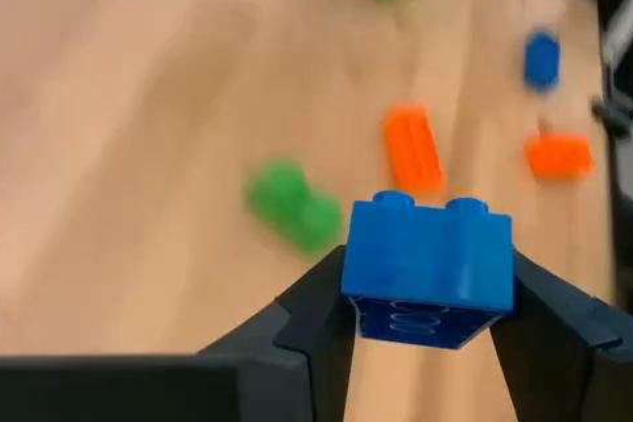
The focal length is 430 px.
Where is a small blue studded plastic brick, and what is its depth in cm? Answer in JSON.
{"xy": [430, 268], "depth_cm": 7.8}
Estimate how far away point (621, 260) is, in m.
0.41
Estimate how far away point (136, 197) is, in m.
0.26
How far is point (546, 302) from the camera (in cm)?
7.0
